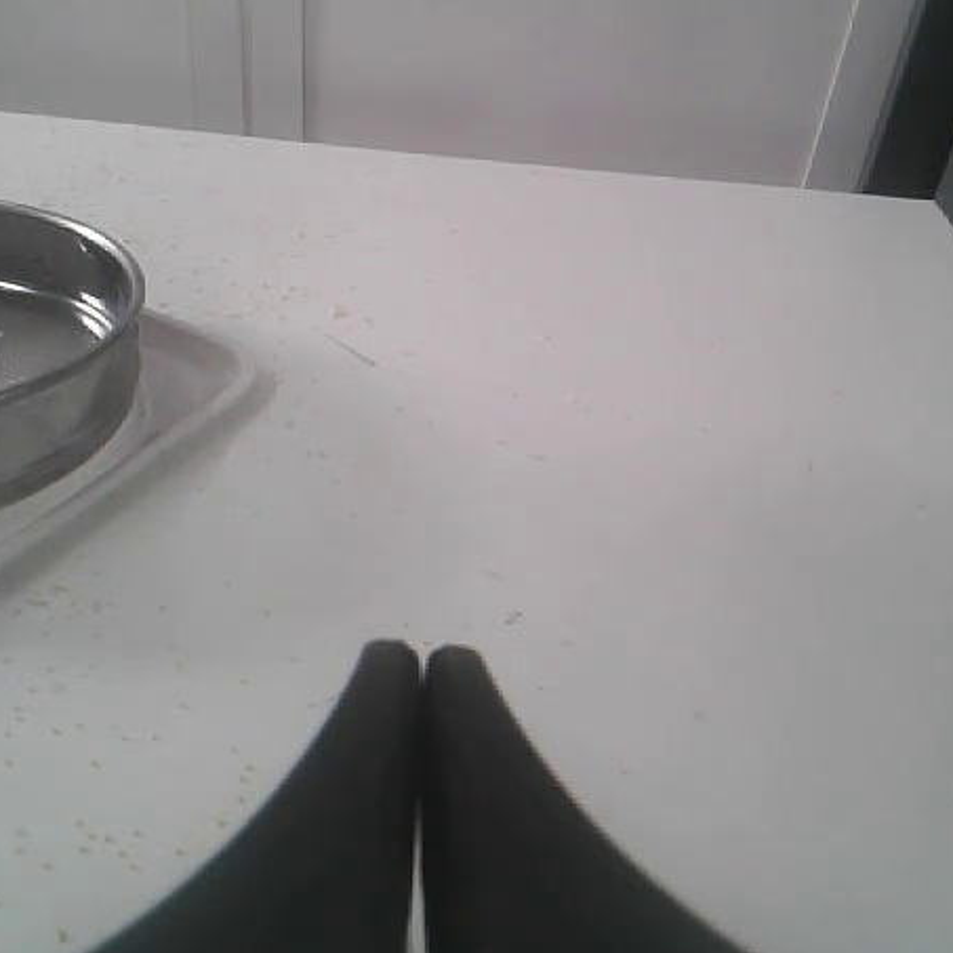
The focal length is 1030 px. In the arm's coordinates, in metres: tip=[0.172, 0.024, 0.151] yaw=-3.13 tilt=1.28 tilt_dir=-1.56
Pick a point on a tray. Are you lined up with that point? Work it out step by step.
Tray: pixel (184, 394)
Where the gripper would land if lowered vertically: below the image
Error right in the image ~ -0.100 m
Error up in the image ~ 0.304 m
Image right, in the arm's axes = (cos(yaw), sin(yaw)) = (cos(-3.13), sin(-3.13)) = (-1.000, -0.012)
Image up, in the arm's axes = (-sin(yaw), cos(yaw)) = (0.012, -1.000)
Move = error right * image right + error up * image up = -0.100 * (-1.000, -0.012) + 0.304 * (0.012, -1.000) = (0.104, -0.303) m
New position = tip + move = (0.172, 0.024) + (0.104, -0.303) = (0.276, -0.279) m
Distance to move = sqrt(0.104**2 + (-0.303)**2) = 0.320 m
Lined up (within 0.02 m)? 0.320 >= 0.02, so no
